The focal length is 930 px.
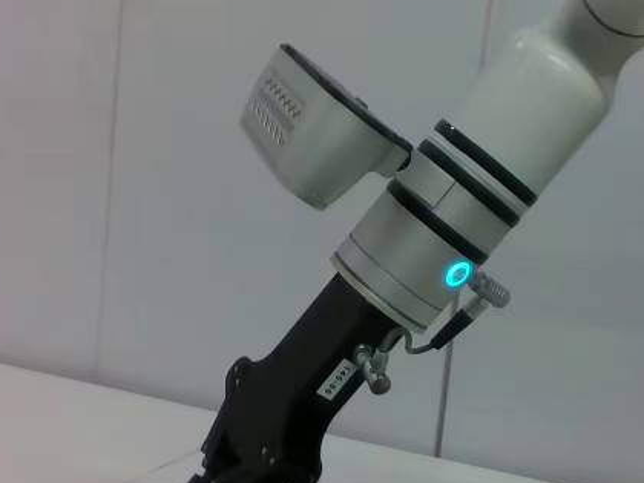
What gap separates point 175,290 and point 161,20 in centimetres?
26.4

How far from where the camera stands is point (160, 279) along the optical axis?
3.102 ft

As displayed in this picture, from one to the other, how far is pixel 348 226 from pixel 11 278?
15.24 inches

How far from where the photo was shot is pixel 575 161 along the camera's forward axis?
78.0 cm

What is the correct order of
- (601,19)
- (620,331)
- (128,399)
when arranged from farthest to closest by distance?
(128,399)
(620,331)
(601,19)

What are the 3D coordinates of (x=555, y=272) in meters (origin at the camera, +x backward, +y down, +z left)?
(-0.793, 0.026, -0.200)

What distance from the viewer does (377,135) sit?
1.424 ft

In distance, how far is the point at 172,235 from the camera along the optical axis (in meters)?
0.937

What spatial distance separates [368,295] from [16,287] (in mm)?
654

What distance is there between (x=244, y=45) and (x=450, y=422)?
401 millimetres

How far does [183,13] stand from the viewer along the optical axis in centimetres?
91.7

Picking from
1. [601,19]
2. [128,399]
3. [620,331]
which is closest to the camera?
[601,19]

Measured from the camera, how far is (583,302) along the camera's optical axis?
2.576 feet

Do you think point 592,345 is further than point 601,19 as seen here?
Yes

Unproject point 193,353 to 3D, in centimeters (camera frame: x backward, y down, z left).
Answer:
(-93.6, 11.2, 12.8)

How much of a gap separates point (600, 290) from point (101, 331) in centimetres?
50.4

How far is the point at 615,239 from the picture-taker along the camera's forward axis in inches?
30.41

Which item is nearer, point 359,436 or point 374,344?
point 374,344

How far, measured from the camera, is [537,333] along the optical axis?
0.801 metres

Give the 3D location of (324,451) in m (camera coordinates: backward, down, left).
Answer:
(-0.825, 0.187, -0.002)

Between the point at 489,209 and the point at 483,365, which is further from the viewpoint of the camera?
the point at 483,365

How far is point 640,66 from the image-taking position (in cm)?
75.8

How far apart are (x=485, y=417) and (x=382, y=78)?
31.7cm
